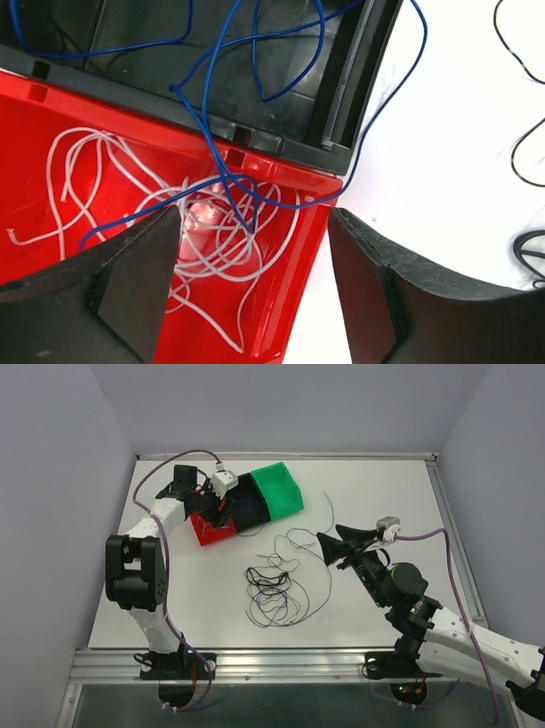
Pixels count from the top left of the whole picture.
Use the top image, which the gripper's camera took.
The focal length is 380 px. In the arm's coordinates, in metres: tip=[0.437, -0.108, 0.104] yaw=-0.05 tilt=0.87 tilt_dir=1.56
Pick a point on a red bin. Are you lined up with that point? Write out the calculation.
Red bin: pixel (5, 138)
Going straight down, the gripper lands at: (262, 201)
Offset right in the image ≈ -0.126 m
Offset up in the image ≈ 0.034 m
Image right, in the arm's axes = (cos(yaw), sin(yaw)) = (cos(-0.05), sin(-0.05)) = (0.999, -0.050)
Image up, in the arm's axes = (-sin(yaw), cos(yaw)) = (0.050, 0.999)
Move = offset right × image right + offset up × image up = -0.126 × (0.999, -0.050) + 0.034 × (0.050, 0.999) = (-0.124, 0.040) m
Target = tip + move = (0.437, -0.108) + (-0.124, 0.040) = (0.313, -0.068) m
Distance to move = √((-0.124)² + 0.040²) = 0.130 m
Lined up (within 0.02 m)? 0.130 ≥ 0.02, so no
